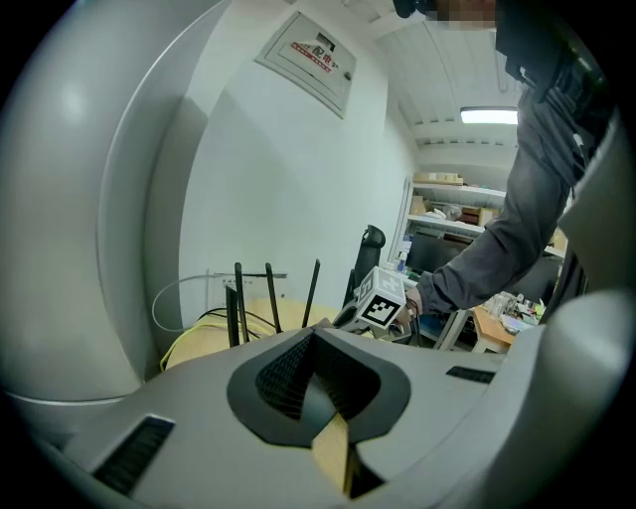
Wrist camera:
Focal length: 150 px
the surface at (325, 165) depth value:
60.5 cm
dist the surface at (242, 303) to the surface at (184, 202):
37.0 cm
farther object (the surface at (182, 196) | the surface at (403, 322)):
the surface at (182, 196)
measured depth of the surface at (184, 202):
33.8 cm
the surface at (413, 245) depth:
140.3 cm
